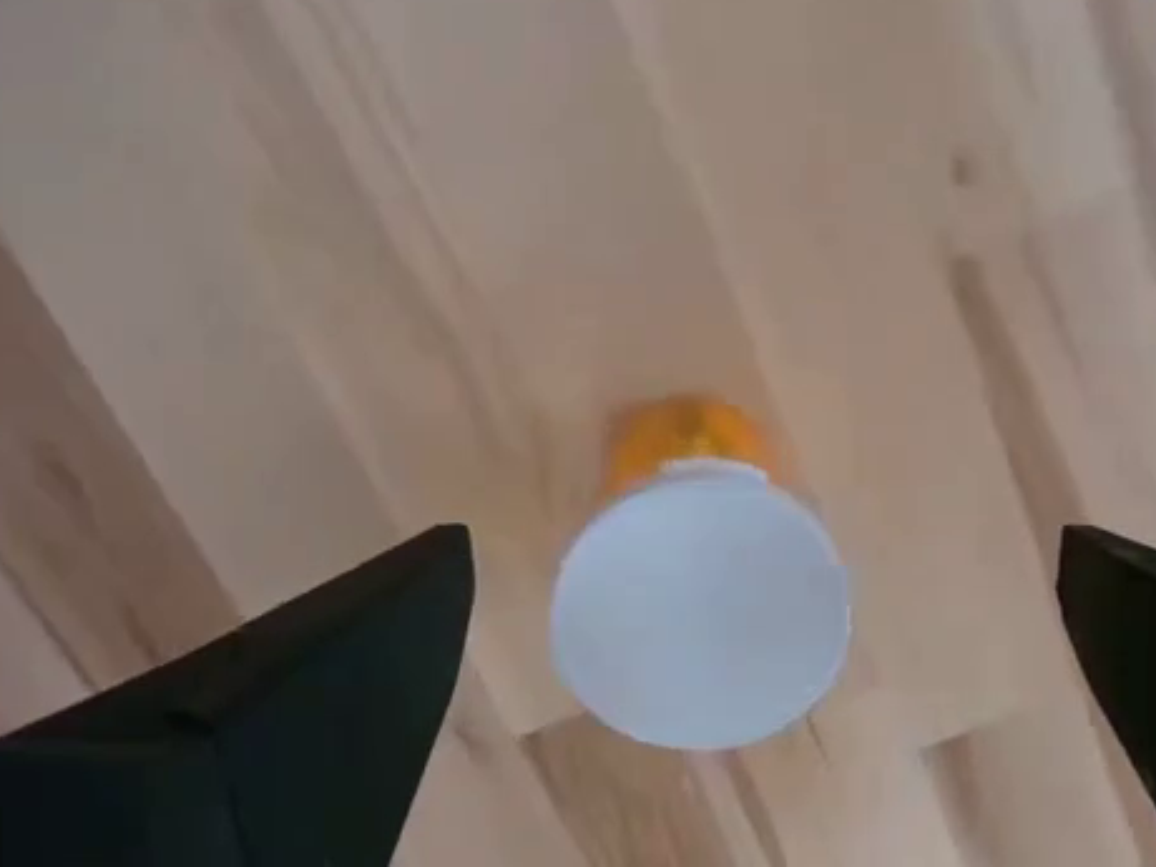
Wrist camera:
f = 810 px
> Quick one: is the white cap seen at [699, 601] under 60 mm wide? Reply YES or NO.
YES
> Please report the distance between the lens and the white cap seen at [699, 601]. In millimetres, please.
119
